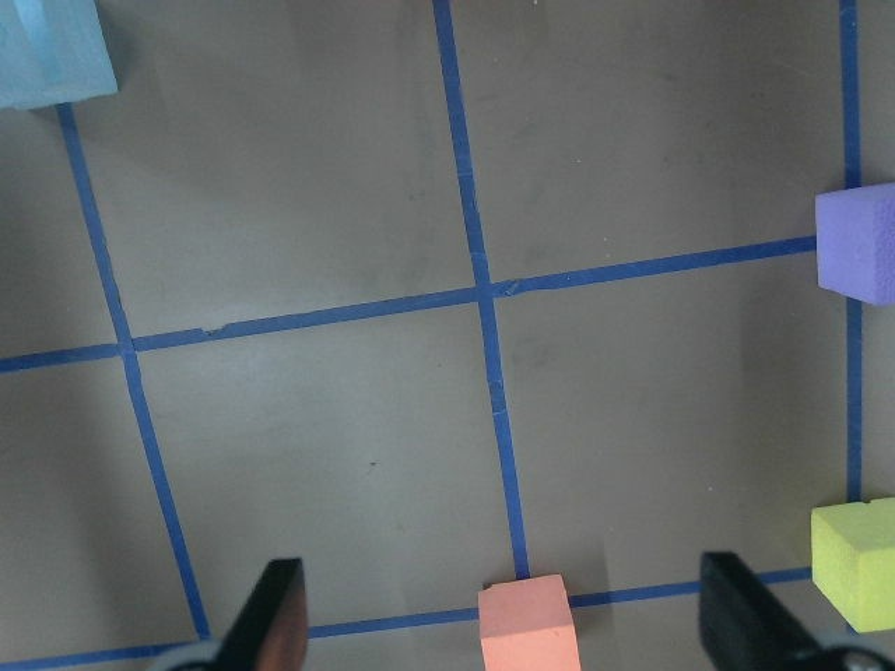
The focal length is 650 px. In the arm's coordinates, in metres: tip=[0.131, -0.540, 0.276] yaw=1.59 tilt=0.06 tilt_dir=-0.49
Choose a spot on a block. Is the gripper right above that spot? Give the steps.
Block: at (526, 628)
Spot straight below the gripper: (481, 353)
Gap right in the image ~ 0.025 m
Gap up in the image ~ -0.174 m
Image right, in the arm's axes = (cos(yaw), sin(yaw)) = (cos(1.59), sin(1.59)) = (-0.019, 1.000)
Image up, in the arm's axes = (-sin(yaw), cos(yaw)) = (-1.000, -0.019)
Move = gap right * image right + gap up * image up = 0.025 * (-0.019, 1.000) + (-0.174) * (-1.000, -0.019) = (0.174, 0.028) m
Target = tip + move = (0.131, -0.540) + (0.174, 0.028) = (0.305, -0.512) m
Length of the move = sqrt(0.174**2 + 0.028**2) = 0.176 m
Lined up (within 0.02 m)? 0.176 >= 0.02, so no
